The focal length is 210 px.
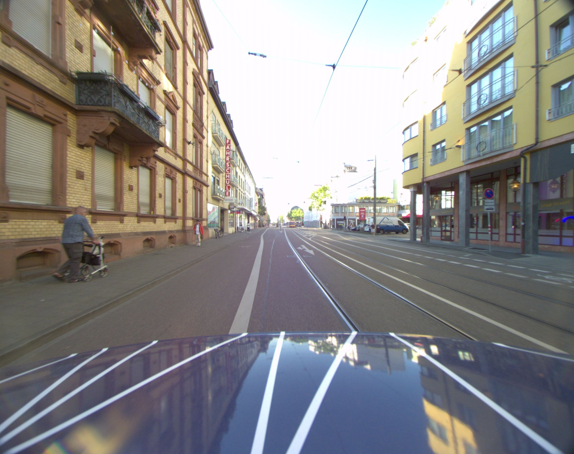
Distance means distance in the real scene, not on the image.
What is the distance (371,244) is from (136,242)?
55.2 ft

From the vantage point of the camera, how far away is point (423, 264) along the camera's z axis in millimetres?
9229

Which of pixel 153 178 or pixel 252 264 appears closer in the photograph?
pixel 252 264

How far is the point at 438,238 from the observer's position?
65.3 ft

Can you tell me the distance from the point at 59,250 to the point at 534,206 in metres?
18.0

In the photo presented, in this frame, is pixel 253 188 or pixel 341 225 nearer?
pixel 341 225

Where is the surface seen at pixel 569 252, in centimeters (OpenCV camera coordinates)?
(1445, 132, 1120)

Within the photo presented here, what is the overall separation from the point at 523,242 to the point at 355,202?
49.1 metres

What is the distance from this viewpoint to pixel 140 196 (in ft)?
30.4

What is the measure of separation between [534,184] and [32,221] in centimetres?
1863

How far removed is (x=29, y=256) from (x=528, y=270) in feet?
52.0

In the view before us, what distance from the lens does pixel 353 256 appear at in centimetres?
1153

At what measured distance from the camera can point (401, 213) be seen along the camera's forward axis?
52.7m

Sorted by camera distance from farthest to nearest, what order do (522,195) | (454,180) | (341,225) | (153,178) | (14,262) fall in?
(341,225) > (454,180) > (522,195) > (153,178) > (14,262)

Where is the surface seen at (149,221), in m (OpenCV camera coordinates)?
(-6.34, -0.23, 9.60)

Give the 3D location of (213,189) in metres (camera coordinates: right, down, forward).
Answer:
(-7.06, -3.53, 20.04)

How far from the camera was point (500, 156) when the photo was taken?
11.6m

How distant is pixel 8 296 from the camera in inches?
165

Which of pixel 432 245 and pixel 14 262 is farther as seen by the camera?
pixel 432 245

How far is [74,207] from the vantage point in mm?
5951

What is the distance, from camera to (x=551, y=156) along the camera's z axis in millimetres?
9676

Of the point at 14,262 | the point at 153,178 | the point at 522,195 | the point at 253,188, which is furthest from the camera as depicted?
the point at 253,188

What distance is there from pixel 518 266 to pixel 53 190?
16.6m
